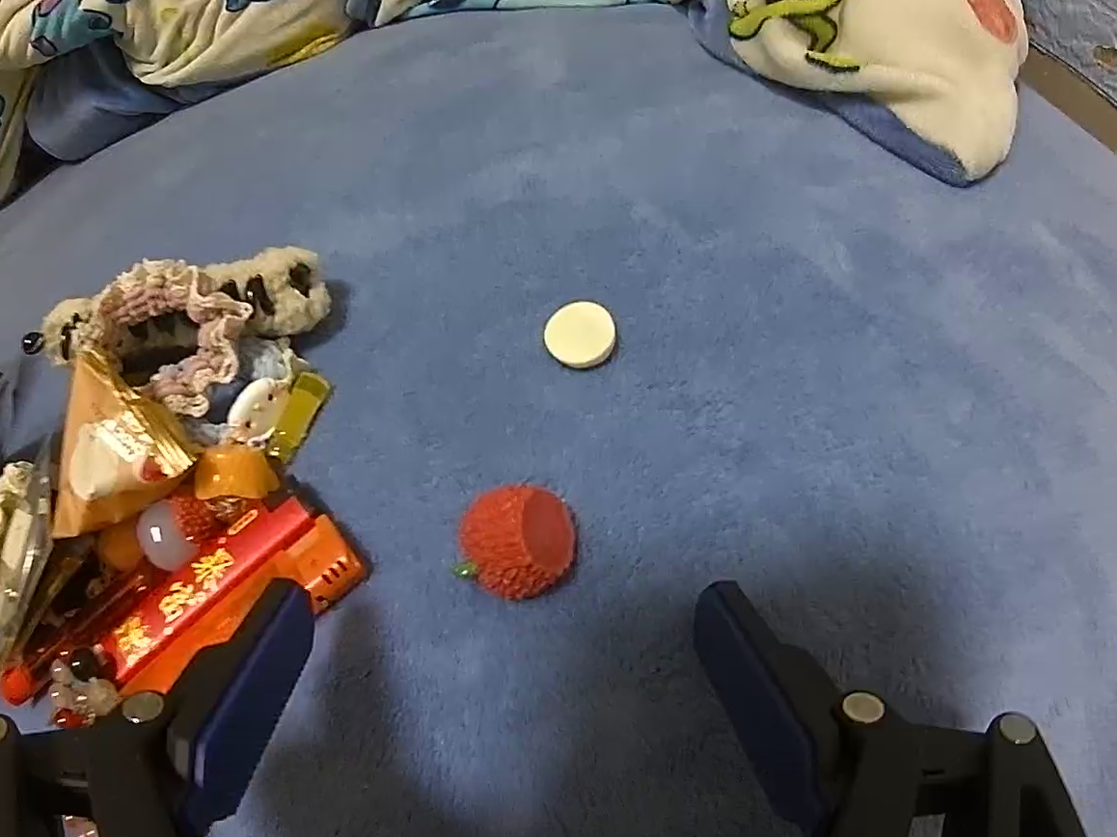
<question>How wide does the red knitted ball at x=514, y=532 measure? Tell me briefly.</question>
<answer>24 mm or so.</answer>
<question>What's the distance to the blue bedspread at x=975, y=437 from the camera position? Tell me briefly.</question>
<answer>Looks like 115 mm.</answer>
<question>Width across the pale round disc at x=579, y=333, please. Tell me briefly.</question>
<answer>The pale round disc at x=579, y=333: about 20 mm.</answer>
<question>What's the distance between the pale round disc at x=579, y=333 and the red knitted ball at x=514, y=532? Tell me briefly.</question>
<answer>About 61 mm apart.</answer>
